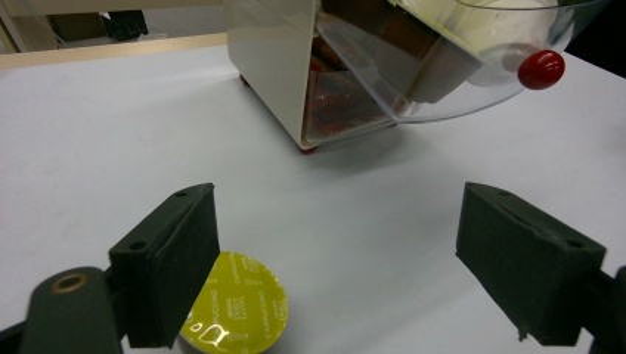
How far back from the lens is the red knob near column 542, row 68 (centimeters)? 14
Is the spot at column 92, row 27 nearer to the point the photo was taken from than the yellow-lidded coffee capsule near column 235, row 306? Nope
does the spot at column 327, row 338 sit further than 8.1 cm away from the lens Yep
does the spot at column 564, row 130 sit further than 80 cm away from the lens Nope
Say which is more distant from the camera: the spot at column 322, row 278 or the spot at column 356, row 98. spot at column 356, row 98
